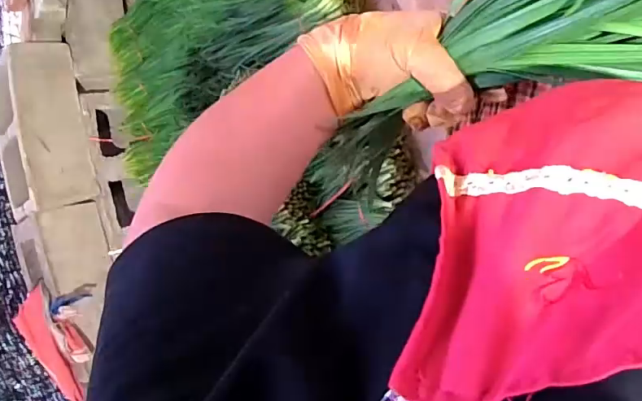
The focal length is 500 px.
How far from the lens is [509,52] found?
275 mm

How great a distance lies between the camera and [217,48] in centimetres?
99.5

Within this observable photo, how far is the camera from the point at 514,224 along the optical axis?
164 millimetres

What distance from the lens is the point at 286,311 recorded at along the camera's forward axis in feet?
0.640

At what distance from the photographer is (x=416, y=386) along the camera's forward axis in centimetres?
14.2

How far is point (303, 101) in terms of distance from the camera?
323 mm

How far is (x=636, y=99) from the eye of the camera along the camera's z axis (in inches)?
7.09

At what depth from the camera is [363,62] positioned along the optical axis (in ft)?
1.049

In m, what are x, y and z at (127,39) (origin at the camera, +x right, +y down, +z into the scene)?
(-0.539, -0.383, 1.219)

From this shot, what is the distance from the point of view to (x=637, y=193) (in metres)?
0.153
